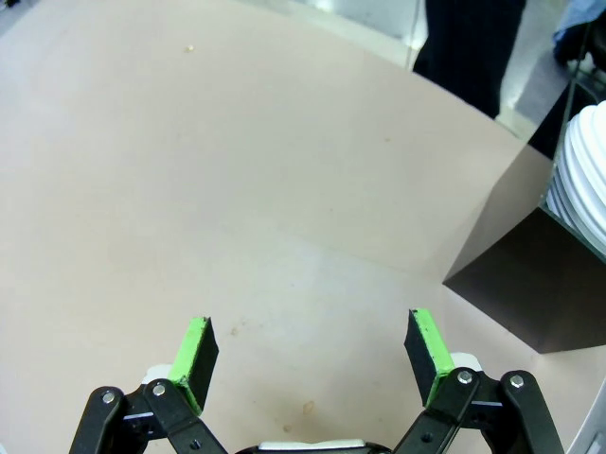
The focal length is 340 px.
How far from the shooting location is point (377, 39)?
5.299 ft

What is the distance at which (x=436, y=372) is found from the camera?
0.096 meters

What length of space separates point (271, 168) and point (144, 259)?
13.4 centimetres

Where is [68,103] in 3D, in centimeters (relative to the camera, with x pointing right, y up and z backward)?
(-30.6, 17.1, -35.3)

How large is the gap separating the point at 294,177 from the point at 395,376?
0.179m

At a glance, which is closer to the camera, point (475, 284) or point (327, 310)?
point (475, 284)

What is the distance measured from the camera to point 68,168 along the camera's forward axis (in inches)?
12.36

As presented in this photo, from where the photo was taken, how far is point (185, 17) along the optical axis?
0.391 metres

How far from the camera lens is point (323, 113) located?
0.312 meters

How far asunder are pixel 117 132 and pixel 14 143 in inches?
7.91

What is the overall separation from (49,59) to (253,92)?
0.407m

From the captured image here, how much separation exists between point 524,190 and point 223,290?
0.217m

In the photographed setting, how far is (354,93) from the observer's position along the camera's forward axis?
1.045ft

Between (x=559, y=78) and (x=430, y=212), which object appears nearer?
(x=430, y=212)

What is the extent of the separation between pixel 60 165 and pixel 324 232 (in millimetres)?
304

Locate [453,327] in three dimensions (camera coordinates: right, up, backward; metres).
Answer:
(0.113, -0.071, -0.239)

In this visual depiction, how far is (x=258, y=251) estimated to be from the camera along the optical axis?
26.9cm

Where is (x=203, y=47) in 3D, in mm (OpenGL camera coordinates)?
(-120, 224, -361)

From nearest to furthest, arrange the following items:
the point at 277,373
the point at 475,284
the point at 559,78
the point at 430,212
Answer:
the point at 475,284 → the point at 277,373 → the point at 430,212 → the point at 559,78

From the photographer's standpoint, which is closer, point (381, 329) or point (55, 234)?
point (381, 329)

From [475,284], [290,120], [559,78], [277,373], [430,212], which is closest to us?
[475,284]

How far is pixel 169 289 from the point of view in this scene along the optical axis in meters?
0.262

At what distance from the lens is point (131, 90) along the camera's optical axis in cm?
34.5
